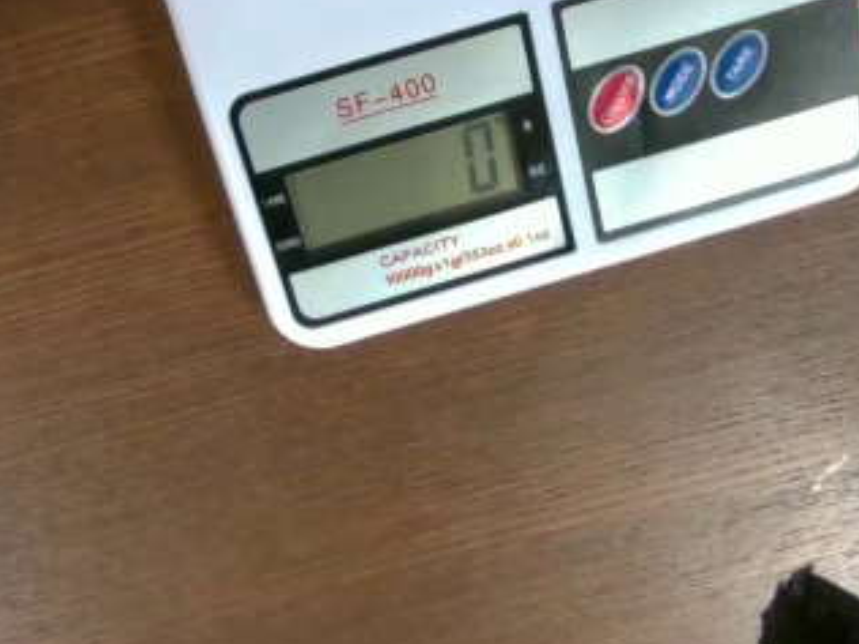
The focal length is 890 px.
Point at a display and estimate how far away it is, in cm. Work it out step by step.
Location: (447, 169)
Endpoints: (295, 211), (513, 151)
Size in pixels = √((513 − 295)² + (211 − 151)²) = 226 px
Physical size ≈ 5.1 cm
Distance from the camera = focal length × physical size / size in pixels = 890 × 5.1 / 226 = 20.1 cm
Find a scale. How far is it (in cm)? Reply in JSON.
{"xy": [523, 12], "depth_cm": 19.1}
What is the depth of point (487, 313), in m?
0.227
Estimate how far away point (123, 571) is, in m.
0.235
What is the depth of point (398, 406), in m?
0.230
